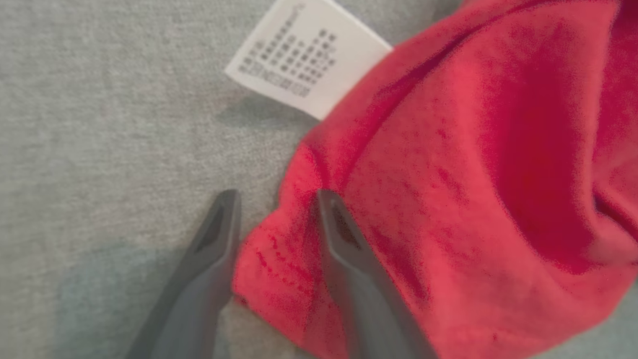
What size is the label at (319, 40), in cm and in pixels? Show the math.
Actual size ~ 2.6 cm
Opposite edges: (276, 99), (344, 8)
Apparent size = sqrt((344 - 276)**2 + (99 - 8)**2) = 114 px
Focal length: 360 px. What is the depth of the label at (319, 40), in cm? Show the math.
Depth = focal length * actual size / apparent size = 360 * 2.6 / 114 = 8.2 cm
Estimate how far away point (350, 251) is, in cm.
8.1
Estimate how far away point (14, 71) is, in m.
0.082
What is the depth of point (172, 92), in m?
0.094
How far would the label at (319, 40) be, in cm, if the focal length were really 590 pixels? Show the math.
Depth = focal length * actual size / apparent size = 590 * 2.6 / 114 = 13.5 cm
